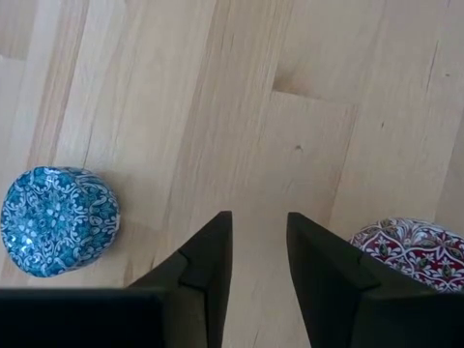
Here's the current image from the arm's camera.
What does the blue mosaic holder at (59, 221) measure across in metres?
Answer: 0.065 metres
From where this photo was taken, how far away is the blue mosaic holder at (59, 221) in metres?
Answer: 0.163 metres
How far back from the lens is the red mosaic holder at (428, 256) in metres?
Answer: 0.114 metres
